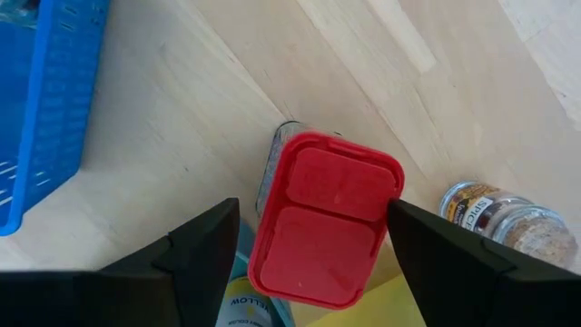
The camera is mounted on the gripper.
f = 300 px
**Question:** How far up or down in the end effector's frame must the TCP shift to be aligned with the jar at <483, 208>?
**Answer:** The up/down offset of the jar at <483, 208> from the tool axis, in the gripper's frame, is 1.0 inches down.

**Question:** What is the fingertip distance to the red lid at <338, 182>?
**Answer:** The fingertips are 0.5 inches from the red lid at <338, 182>.

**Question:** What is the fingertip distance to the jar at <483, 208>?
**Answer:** The fingertips are 4.3 inches from the jar at <483, 208>.

